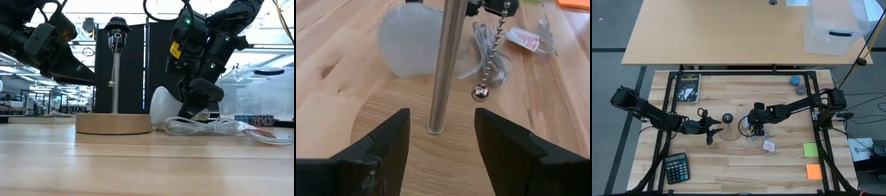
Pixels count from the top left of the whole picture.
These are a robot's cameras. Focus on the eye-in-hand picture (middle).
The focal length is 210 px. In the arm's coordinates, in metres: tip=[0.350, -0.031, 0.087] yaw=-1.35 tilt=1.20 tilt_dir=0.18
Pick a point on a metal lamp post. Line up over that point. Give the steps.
Metal lamp post: pixel (448, 49)
Where the gripper would land: (428, 182)
Error right in the image: about 0.004 m
Error up in the image: about 0.040 m
Image right, in the arm's axes = (cos(yaw), sin(yaw)) = (cos(-1.35), sin(-1.35)) = (0.219, -0.976)
Image up, in the arm's axes = (-sin(yaw), cos(yaw)) = (0.976, 0.219)
Move = error right * image right + error up * image up = 0.004 * (0.219, -0.976) + 0.040 * (0.976, 0.219) = (0.040, 0.005) m
New position = tip + move = (0.350, -0.031) + (0.040, 0.005) = (0.390, -0.026) m
Distance to move = sqrt(0.040^2 + 0.005^2) = 0.040 m
Lined up before the move (within 0.02 m)? 0.040 >= 0.02, so no
